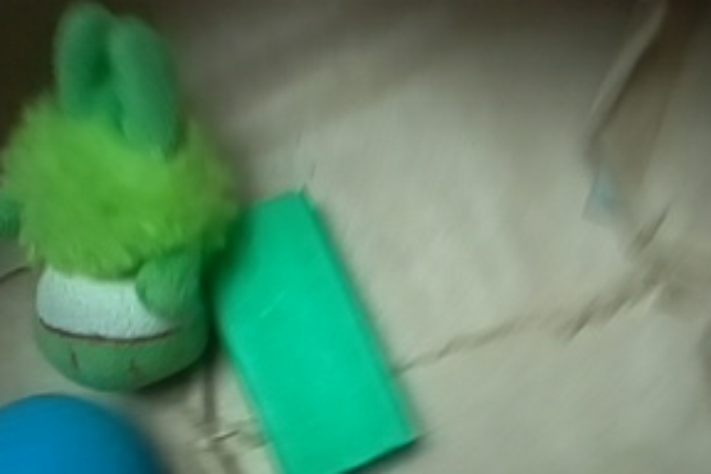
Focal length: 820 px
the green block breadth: 29 mm
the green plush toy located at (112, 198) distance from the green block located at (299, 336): 47 mm
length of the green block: 58 mm
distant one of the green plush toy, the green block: The green block
